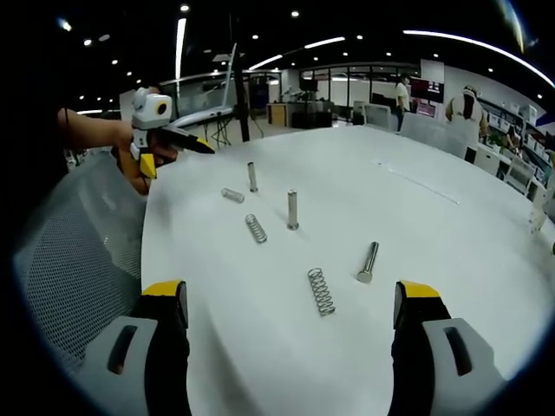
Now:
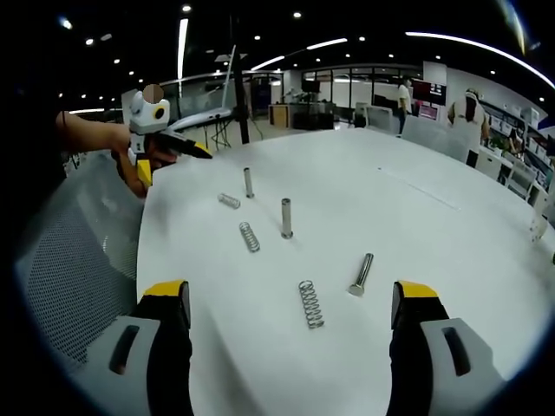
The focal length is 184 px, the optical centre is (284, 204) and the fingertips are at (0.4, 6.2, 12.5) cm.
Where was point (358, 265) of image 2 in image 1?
[365, 253]
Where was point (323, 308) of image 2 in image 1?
[333, 295]
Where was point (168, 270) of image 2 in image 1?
[171, 266]
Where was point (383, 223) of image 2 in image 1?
[386, 214]
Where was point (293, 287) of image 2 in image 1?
[302, 275]
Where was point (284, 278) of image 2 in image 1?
[291, 268]
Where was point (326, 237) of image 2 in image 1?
[331, 227]
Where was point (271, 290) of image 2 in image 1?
[280, 280]
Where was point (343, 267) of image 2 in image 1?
[350, 255]
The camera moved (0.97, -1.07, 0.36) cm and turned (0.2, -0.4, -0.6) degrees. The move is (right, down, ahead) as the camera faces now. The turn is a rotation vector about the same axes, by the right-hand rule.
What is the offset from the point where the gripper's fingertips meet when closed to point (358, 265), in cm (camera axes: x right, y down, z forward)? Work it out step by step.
In image 1: (365, 253)
Lens distortion: small
Without the rotation = (365, 253) rotated by (-0.2, 0.4, 0.6) degrees = (366, 255)
Disparity in y = 255 − 265 = -10 px
Pixels from centre = 255 − 204 = 51 px
Depth = (focal length × move down − pixels from centre × move ahead) ÷ disparity = (184 × (-1.07) − 51 × 0.36) ÷ (-10) = (-196.88 − 18.36) ÷ (-10) = -215.24 ÷ (-10) = 21.5 cm
Right of the camera ≈ 9.6 cm
Down from the camera ≈ 7.9 cm
Offset = (right, down, depth) − fingertips = (9.6, 7.9, 21.5) − (0.4, 6.2, 12.5) = (9.2, 1.7, 9.0) cm
Between the fingers? no
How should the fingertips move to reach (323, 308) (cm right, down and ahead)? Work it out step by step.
In image 1: (333, 295)
Lens distortion: too large to triangulate
Depth ≈ 16.3 cm
Right of the camera ≈ 4.0 cm
Down from the camera ≈ 10.6 cm
Offset = (right, down, depth) − fingertips = (4.0, 10.6, 16.3) − (0.4, 6.2, 12.5) = (3.6, 4.4, 3.8) cm
Between the fingers? no
